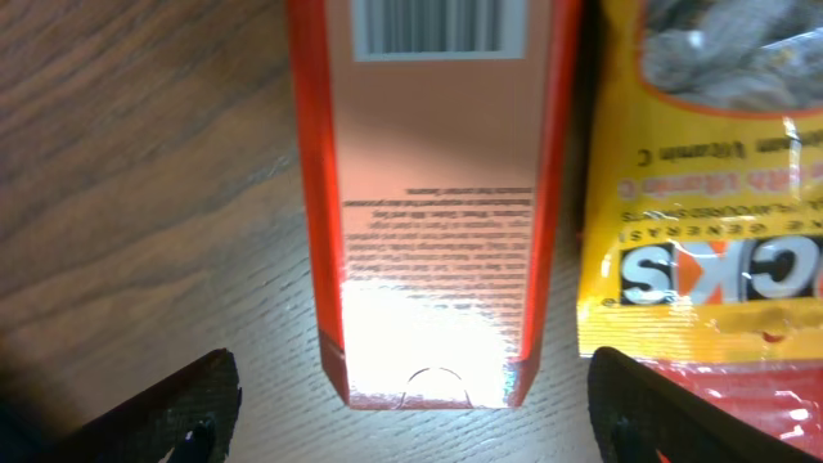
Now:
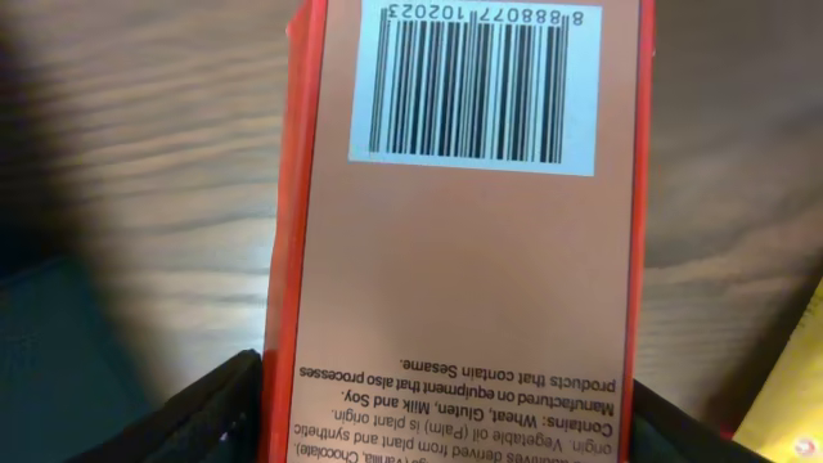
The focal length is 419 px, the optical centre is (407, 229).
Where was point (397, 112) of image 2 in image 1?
moved
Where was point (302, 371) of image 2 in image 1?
moved
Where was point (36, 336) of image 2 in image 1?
out of view
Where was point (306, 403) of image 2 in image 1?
moved
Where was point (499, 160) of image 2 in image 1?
moved
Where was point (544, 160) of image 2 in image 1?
moved
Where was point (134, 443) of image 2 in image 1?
on the gripper
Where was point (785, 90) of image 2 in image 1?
out of view
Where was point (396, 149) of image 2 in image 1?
moved
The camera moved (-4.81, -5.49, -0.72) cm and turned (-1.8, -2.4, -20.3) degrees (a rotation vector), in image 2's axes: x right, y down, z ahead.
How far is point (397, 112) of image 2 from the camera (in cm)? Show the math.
Match in image 1: it moved, so can't triangulate
Estimated depth ≈ 6.9 cm
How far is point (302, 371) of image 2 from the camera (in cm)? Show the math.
Match in image 1: it moved, so can't triangulate
Estimated depth ≈ 6.8 cm
